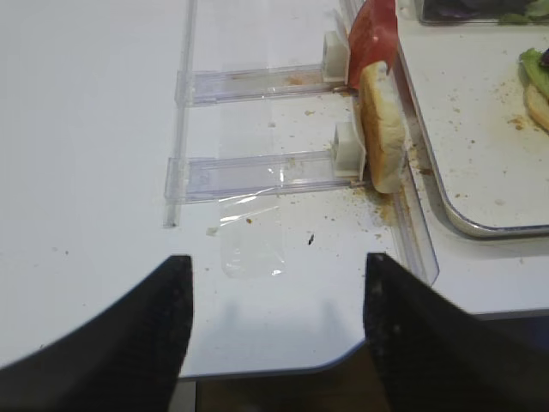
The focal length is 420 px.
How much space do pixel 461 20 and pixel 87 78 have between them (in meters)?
0.364

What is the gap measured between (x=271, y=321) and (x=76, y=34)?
1.201ft

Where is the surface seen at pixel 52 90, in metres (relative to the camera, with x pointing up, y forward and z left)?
(0.091, 0.401, 0.211)

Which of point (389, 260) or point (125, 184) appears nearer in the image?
point (389, 260)

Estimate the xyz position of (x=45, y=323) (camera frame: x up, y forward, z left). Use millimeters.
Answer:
(-90, 280, 152)

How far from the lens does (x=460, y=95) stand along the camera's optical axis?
0.361 meters

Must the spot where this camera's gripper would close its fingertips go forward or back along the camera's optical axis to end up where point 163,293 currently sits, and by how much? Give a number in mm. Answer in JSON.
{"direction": "back", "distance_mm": 27}

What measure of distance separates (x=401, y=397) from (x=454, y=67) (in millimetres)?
352

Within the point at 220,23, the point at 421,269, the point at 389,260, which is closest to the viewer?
the point at 389,260

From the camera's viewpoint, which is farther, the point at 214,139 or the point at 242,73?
the point at 242,73

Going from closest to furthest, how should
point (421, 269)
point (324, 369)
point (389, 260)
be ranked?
1. point (389, 260)
2. point (324, 369)
3. point (421, 269)

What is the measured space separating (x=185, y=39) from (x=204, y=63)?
4.5 cm

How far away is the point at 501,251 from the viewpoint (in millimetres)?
287

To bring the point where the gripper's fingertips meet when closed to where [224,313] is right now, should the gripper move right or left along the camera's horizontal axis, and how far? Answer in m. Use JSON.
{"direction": "left", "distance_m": 0.034}

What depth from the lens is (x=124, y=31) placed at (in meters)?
0.444

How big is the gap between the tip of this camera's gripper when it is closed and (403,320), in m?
0.042

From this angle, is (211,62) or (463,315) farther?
(211,62)

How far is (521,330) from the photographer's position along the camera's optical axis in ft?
0.893

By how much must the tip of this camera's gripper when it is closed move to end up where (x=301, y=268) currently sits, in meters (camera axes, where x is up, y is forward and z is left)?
(-0.028, 0.168, -0.017)

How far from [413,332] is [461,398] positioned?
2.1 cm

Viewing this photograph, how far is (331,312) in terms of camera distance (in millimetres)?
272

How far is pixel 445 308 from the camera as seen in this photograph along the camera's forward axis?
0.280 feet

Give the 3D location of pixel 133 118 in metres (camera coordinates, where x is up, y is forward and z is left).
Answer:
(0.061, 0.376, 0.127)

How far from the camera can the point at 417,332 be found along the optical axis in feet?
0.266

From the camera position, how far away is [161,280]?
0.099 metres

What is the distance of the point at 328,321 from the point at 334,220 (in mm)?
73

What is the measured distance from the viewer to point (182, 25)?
17.45 inches
